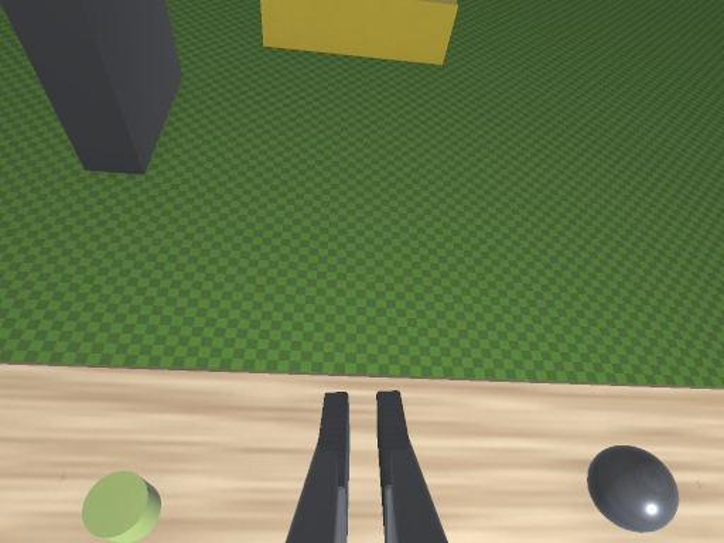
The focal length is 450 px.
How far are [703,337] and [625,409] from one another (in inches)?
57.36

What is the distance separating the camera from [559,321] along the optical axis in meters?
1.29

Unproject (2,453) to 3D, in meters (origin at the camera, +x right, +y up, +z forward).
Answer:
(-0.114, -0.058, 0.143)

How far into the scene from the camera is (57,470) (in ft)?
0.47

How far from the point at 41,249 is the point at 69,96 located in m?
0.42

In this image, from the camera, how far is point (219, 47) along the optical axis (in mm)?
1910

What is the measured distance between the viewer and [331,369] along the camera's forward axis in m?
1.13

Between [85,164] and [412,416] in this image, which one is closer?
[412,416]

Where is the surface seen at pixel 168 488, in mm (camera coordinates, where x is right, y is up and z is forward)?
(-61, -68, 143)

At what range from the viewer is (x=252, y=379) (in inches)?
6.55

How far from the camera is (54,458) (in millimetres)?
144

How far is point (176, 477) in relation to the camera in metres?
0.14

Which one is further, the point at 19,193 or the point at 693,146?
the point at 693,146

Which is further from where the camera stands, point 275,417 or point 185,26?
point 185,26

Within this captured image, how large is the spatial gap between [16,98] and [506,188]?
1748mm

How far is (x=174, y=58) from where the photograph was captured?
165.3cm

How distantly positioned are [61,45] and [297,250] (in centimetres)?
76.4
